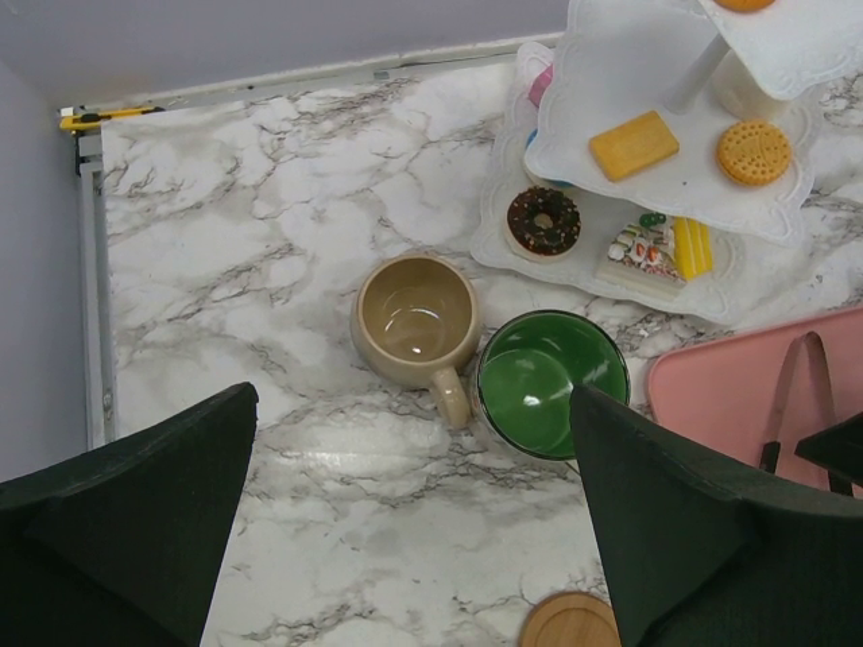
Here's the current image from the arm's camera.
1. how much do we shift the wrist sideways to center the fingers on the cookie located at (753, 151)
Roughly 22.9 cm right.
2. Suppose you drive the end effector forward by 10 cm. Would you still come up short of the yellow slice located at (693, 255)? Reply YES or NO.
YES
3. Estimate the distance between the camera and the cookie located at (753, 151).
I'd estimate 36.5 cm.
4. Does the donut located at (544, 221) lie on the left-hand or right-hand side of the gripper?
Right, I think.
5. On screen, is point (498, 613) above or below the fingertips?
Point (498, 613) appears below the fingertips in the camera image.
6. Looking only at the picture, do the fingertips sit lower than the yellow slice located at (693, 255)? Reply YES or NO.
YES.
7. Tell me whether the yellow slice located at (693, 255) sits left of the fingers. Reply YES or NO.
NO
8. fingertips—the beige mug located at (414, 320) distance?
30.3 cm, roughly.
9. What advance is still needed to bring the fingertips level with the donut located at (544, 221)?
Estimated 29.6 cm.
